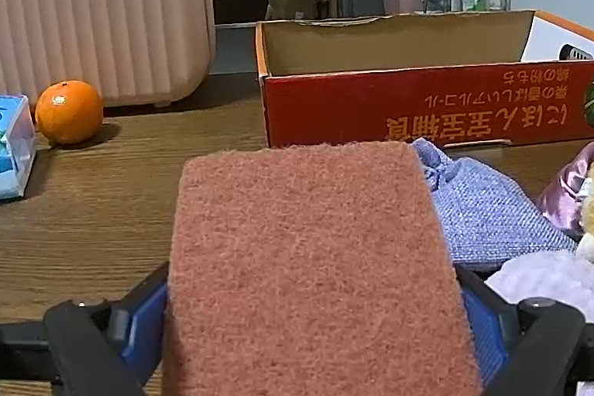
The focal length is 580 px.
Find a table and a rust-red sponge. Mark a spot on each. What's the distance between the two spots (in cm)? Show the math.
Table: at (26, 235), depth ~ 34.3 cm
Rust-red sponge: at (313, 289), depth ~ 12.5 cm
Offset in the image plane ~ 19.3 cm
Depth offset = 34.3 - 12.5 = 21.8 cm
Straight-line distance = sqrt(offset in the image plane**2 + depth offset**2) = sqrt(19.3**2 + 21.8**2) = 29.1 cm
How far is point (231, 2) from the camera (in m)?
4.756
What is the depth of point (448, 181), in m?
0.302
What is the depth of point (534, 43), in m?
0.626
